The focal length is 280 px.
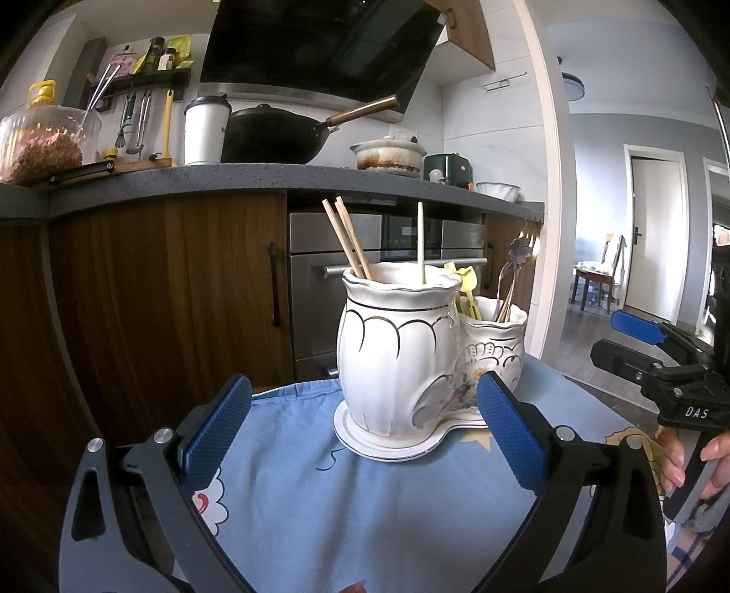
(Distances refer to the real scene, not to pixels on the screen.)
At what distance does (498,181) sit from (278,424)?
1321 mm

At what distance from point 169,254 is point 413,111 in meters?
1.351

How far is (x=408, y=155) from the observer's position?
829mm

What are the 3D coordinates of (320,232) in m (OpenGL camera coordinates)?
(-0.078, 0.126, -0.518)

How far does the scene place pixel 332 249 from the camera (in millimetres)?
540

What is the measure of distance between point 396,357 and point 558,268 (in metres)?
1.138

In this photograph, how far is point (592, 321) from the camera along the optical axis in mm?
2030

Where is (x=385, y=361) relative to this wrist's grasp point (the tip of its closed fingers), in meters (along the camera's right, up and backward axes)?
(0.015, -0.005, -0.042)

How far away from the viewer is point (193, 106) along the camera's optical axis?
0.329 meters

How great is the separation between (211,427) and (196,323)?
429 millimetres

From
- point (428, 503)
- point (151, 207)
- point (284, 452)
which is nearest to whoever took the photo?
point (428, 503)

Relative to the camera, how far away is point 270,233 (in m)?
0.468

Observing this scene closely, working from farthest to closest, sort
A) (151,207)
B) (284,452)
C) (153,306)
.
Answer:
(153,306) → (151,207) → (284,452)

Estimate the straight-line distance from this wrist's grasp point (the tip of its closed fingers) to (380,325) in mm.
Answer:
48

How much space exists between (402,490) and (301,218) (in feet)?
1.491

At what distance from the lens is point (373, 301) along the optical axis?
173 mm

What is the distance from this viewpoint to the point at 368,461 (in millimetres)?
205

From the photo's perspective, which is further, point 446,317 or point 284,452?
point 284,452

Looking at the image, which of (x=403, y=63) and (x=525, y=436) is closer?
(x=525, y=436)

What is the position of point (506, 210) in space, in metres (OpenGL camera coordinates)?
(0.472, 0.286, -0.796)

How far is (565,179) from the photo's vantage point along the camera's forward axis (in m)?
0.879

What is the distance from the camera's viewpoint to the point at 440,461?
0.204m

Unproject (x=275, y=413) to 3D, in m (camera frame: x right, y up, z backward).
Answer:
(-0.084, -0.112, -0.250)

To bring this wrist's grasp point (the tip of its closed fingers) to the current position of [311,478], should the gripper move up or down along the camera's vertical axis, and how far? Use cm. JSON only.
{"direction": "down", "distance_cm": 10.2}

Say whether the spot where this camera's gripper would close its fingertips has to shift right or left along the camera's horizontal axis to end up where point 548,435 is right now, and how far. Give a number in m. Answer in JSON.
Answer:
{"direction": "right", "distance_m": 0.054}

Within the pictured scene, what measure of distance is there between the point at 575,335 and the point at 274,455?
236.2cm
